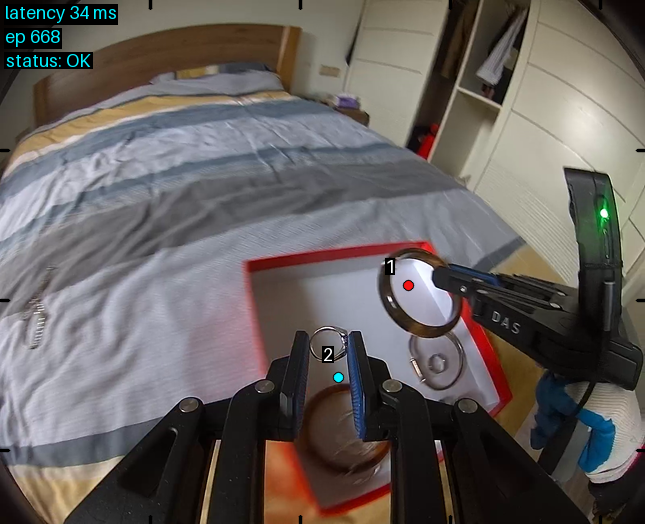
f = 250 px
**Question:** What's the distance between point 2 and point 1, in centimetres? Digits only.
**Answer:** 13.6

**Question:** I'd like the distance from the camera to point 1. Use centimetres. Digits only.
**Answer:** 27.3

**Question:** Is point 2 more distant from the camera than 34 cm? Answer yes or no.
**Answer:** no

